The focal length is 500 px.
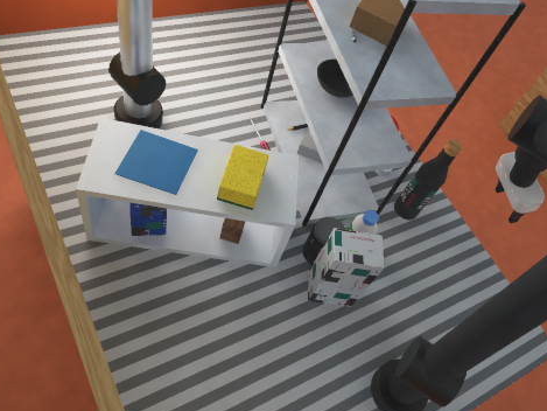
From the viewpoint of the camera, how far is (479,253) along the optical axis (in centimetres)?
111.1

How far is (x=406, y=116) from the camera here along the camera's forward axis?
2.32 metres

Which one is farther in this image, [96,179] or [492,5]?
[96,179]

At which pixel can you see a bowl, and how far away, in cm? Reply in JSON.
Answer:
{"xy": [332, 78], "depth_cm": 103.3}

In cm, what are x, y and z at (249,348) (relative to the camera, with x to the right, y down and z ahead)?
(-4.4, 25.6, 88.7)

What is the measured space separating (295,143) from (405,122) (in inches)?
51.01

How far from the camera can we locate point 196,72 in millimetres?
1239

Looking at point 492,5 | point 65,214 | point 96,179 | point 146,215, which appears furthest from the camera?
point 65,214

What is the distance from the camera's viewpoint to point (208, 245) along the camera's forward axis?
0.97m

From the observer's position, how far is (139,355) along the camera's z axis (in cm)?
84.6

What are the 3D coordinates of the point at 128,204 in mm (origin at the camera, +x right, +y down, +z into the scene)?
(-280, -1, 985)

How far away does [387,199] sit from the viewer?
1.06 metres

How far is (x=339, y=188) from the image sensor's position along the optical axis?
110.9cm

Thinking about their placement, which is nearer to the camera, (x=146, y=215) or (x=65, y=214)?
(x=146, y=215)

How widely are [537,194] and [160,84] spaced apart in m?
0.74

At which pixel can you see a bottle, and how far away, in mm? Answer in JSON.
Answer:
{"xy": [426, 182], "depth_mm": 1014}

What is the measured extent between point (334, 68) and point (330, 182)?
0.808 feet

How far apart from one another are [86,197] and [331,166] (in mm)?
415

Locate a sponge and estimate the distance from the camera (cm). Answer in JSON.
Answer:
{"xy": [243, 176], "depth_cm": 83.8}

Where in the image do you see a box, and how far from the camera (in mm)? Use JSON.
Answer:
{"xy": [345, 267], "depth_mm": 838}

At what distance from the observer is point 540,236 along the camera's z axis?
2.08 m
